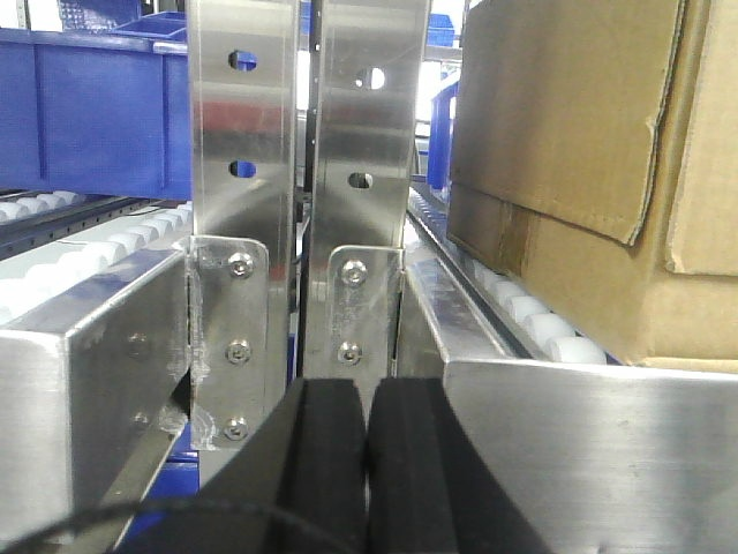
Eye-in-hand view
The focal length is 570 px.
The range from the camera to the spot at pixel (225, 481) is 3 inches.
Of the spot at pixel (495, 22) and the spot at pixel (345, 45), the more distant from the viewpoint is the spot at pixel (495, 22).
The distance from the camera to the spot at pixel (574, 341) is 12 inches.
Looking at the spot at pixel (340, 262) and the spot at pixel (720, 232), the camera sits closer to the spot at pixel (720, 232).
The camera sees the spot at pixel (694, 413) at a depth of 7 inches.
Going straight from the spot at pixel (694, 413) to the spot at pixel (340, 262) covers 7 inches.
